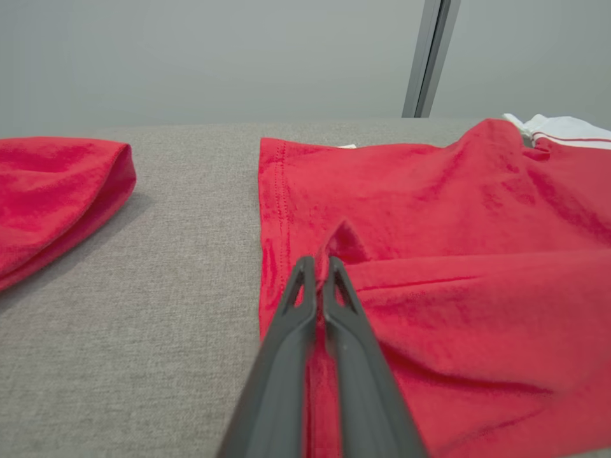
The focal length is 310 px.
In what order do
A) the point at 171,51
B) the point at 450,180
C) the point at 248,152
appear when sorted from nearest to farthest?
the point at 450,180
the point at 248,152
the point at 171,51

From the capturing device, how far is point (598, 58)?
1.961 feet

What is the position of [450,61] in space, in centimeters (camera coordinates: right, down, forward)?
(27.9, -32.5, 59.0)

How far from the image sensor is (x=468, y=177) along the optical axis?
0.21 meters

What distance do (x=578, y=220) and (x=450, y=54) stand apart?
52.3 cm

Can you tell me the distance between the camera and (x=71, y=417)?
11.9cm

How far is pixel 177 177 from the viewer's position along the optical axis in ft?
0.80

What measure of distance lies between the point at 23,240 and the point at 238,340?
0.384ft

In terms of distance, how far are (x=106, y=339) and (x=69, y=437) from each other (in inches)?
1.58

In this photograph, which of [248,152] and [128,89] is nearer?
[248,152]

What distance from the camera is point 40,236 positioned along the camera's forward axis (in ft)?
0.52

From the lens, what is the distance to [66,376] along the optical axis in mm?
130

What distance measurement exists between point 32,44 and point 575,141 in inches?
29.87

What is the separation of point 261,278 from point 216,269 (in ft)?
0.09

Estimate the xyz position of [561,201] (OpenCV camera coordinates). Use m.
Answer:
(0.171, -0.019, 0.195)

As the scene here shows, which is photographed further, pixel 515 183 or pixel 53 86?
pixel 53 86

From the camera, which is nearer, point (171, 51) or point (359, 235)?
point (359, 235)

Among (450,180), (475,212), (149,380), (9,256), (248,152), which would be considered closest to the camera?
(149,380)

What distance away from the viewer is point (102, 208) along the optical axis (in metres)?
0.19

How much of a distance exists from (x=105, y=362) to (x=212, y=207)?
0.358 ft

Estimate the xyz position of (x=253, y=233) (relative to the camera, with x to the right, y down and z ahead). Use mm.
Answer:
(-32, 3, 193)

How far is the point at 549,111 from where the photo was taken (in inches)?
26.35

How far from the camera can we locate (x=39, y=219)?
167 millimetres
